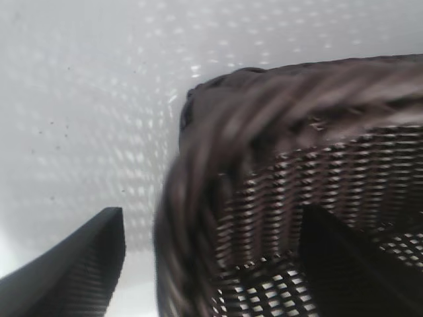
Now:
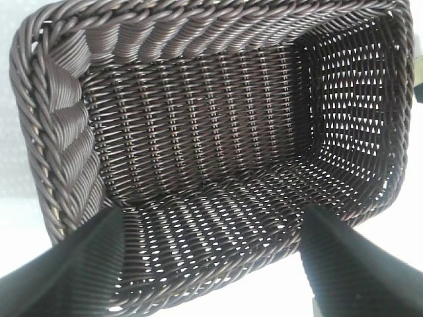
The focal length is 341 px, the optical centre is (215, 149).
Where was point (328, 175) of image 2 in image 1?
out of view
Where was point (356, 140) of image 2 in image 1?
out of view
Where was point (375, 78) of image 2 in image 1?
out of view
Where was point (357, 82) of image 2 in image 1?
out of view
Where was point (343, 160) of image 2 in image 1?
out of view
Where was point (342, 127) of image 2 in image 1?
out of view
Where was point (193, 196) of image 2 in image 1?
hidden
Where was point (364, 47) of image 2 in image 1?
out of view
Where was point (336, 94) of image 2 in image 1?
out of view
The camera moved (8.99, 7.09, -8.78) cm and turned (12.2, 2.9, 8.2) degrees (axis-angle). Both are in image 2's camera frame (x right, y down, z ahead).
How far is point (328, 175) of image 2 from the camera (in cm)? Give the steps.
Match in image 1: out of view, so can't triangulate
Depth by eye ≈ 34.3 cm
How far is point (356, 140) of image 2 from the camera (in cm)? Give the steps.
Match in image 1: out of view, so can't triangulate
Depth by eye ≈ 32.8 cm
